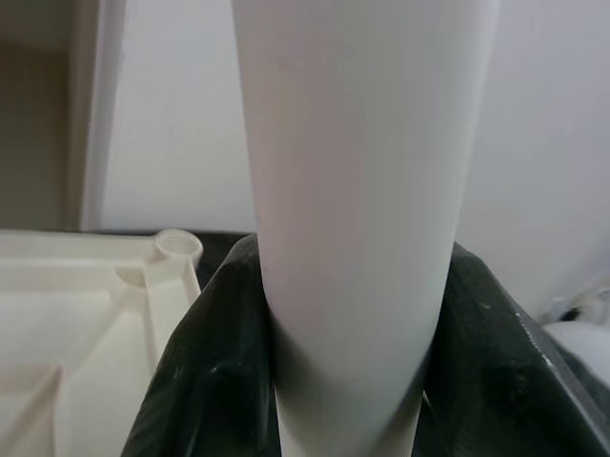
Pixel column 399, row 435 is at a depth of 7.3 cm.
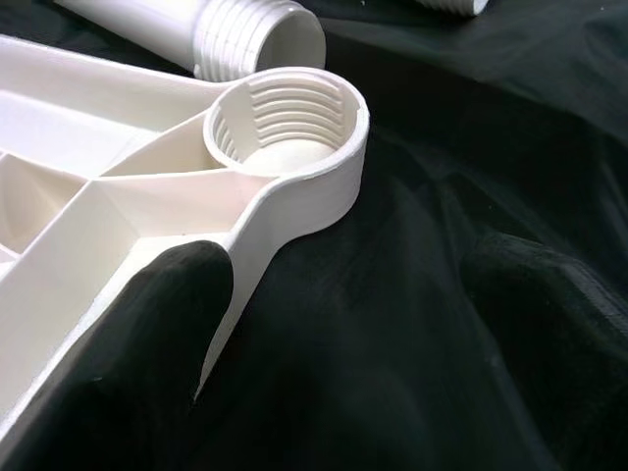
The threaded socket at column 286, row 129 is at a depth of 18.0 cm.
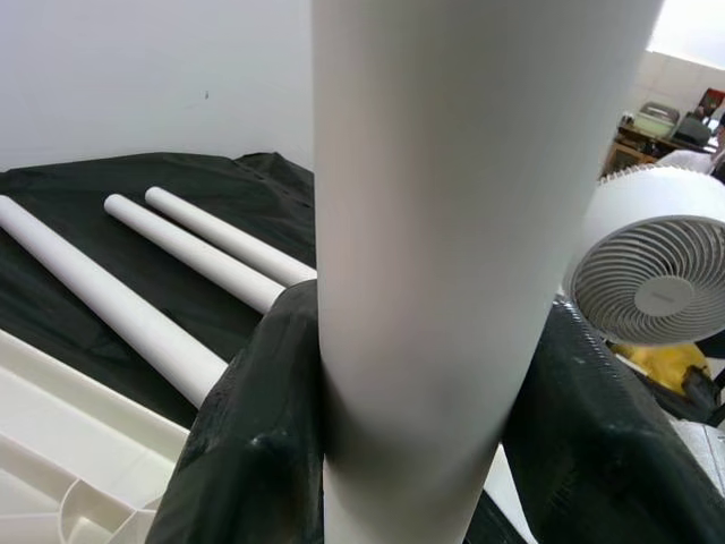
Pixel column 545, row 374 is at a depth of 6.2 cm.
